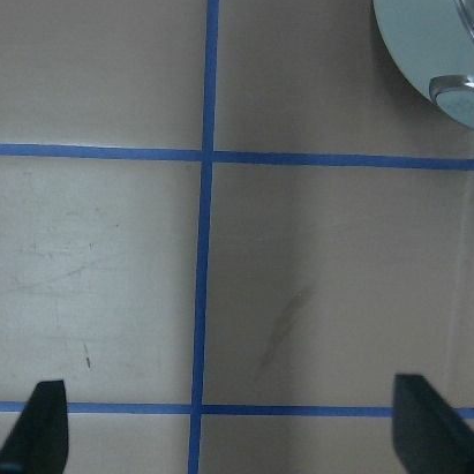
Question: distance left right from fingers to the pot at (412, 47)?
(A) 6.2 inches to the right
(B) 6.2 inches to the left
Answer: A

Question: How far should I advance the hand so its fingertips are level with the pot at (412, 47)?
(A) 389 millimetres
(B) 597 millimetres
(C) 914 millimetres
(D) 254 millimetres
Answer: D

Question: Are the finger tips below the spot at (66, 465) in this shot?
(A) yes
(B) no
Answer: B

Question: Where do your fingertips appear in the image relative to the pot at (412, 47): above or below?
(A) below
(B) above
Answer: A

